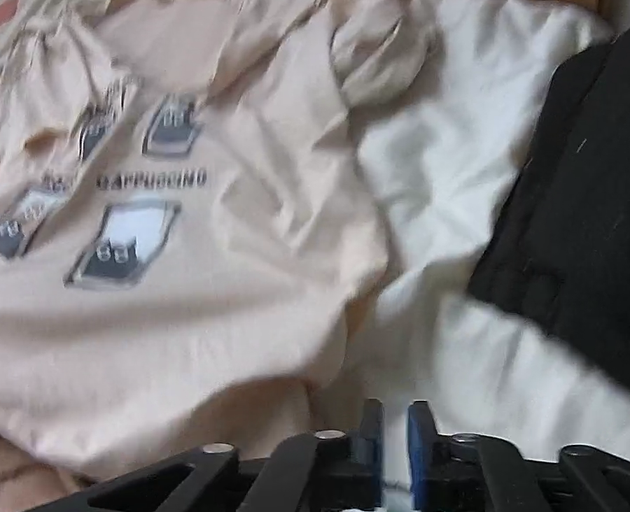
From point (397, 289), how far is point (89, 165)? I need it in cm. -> Roughly 28.5 centimetres
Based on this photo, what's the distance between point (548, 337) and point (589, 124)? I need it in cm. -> Roughly 13.5 centimetres
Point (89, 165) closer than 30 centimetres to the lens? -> No
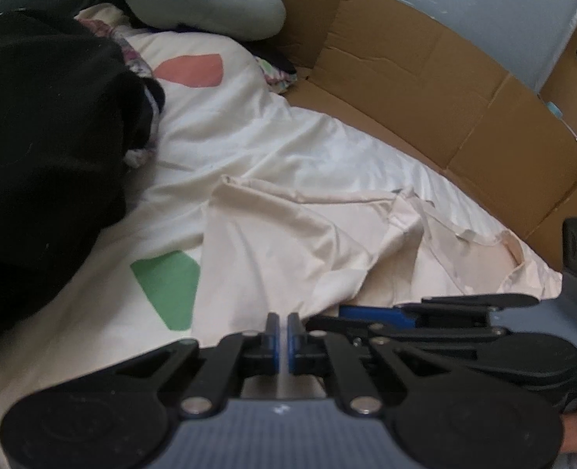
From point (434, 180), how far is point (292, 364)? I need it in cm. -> Roughly 35.0 centimetres
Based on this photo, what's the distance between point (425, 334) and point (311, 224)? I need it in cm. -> Roughly 12.6 centimetres
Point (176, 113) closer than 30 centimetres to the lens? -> Yes
